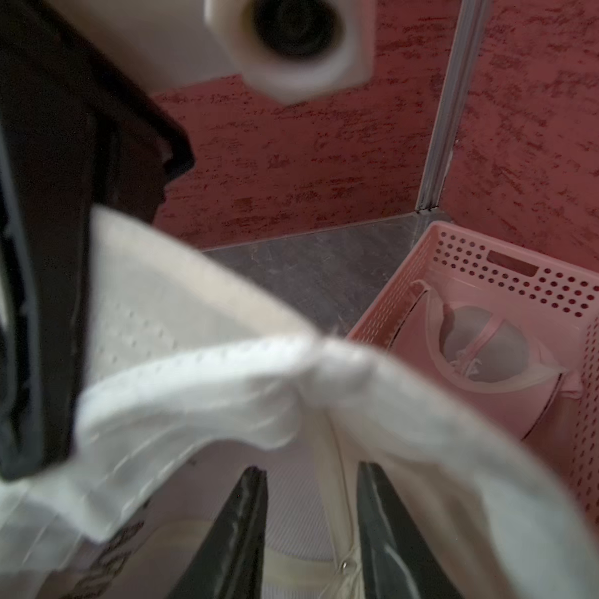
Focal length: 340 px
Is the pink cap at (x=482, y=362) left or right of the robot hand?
right
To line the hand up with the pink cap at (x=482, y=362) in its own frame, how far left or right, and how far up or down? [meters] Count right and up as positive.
[0.224, -0.181]
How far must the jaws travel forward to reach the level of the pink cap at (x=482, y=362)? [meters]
0.291
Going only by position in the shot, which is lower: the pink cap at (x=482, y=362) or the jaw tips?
the jaw tips
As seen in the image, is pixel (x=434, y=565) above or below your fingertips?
below
